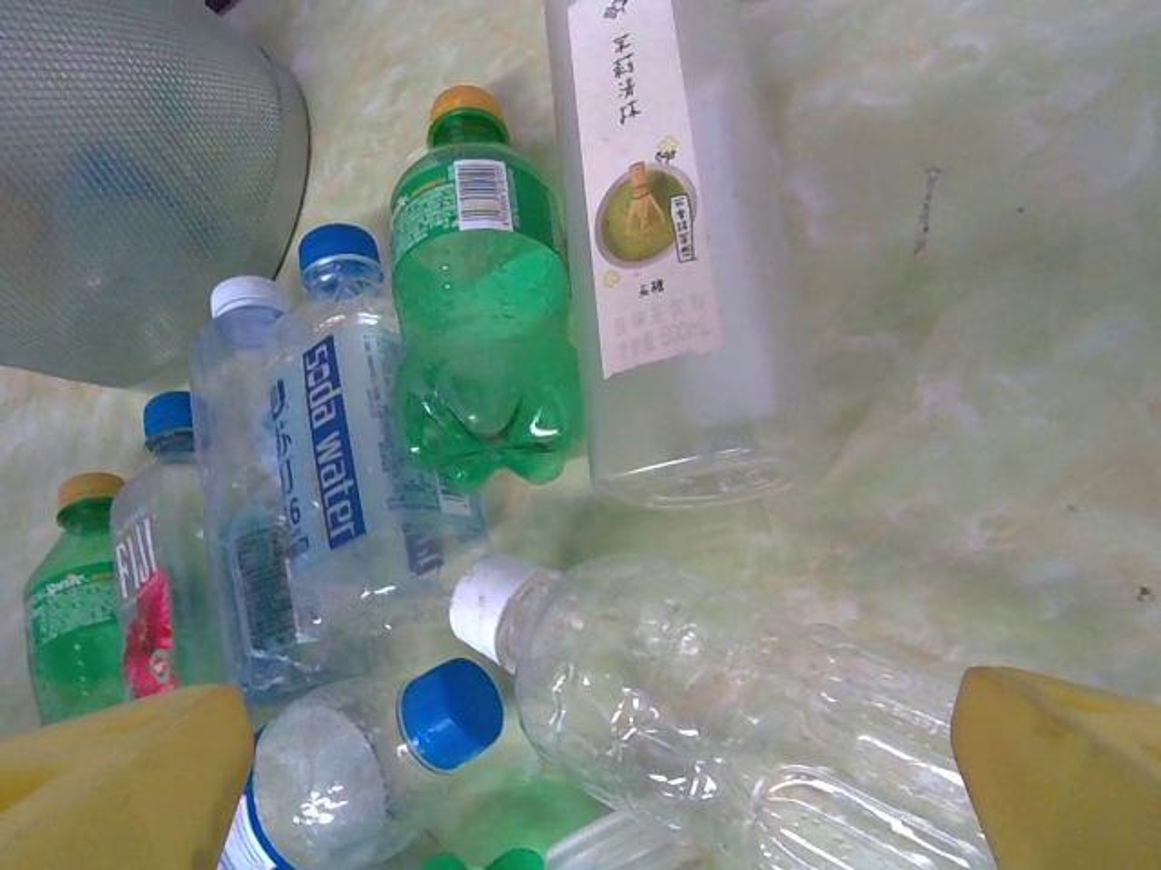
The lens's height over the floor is 211mm.
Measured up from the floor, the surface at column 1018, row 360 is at 0mm.
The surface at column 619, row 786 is 52mm above the floor.
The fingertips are 125mm off the floor.
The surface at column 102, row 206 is 87mm above the floor.
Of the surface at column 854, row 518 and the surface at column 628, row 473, the surface at column 854, row 518 is lower.
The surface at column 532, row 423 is 45mm above the floor.
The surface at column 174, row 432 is 38mm above the floor.
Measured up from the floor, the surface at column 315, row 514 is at 57mm.
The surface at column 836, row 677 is 39mm above the floor.
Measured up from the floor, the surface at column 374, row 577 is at 54mm.
